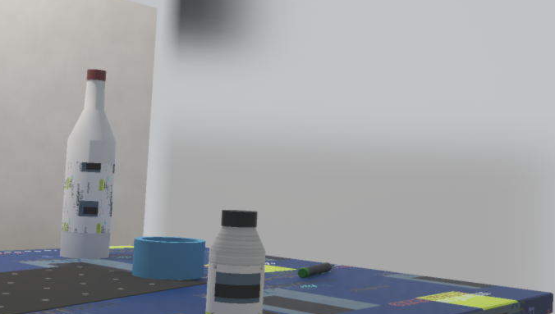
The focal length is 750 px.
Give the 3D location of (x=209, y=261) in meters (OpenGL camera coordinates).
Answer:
(-0.056, -0.087, -0.622)

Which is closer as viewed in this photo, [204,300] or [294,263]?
[204,300]

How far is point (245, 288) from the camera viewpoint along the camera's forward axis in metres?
0.607

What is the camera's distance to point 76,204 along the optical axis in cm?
118.0

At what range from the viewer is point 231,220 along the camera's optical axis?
2.026 ft

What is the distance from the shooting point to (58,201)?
146.0cm

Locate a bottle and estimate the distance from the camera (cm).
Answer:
(236,280), 60.6 cm

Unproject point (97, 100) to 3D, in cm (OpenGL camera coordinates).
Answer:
(-29.0, 9.1, -121.0)

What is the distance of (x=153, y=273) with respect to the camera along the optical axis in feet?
3.198

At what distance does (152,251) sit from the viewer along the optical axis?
3.206 feet

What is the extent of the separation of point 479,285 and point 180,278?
0.430 meters

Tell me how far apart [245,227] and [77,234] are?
2.075 ft

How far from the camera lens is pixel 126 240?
5.207 feet

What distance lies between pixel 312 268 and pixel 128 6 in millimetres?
775

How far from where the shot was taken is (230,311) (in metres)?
0.605

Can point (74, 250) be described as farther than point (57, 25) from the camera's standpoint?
No

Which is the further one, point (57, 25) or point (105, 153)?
point (57, 25)

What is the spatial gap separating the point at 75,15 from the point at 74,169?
1.402 feet
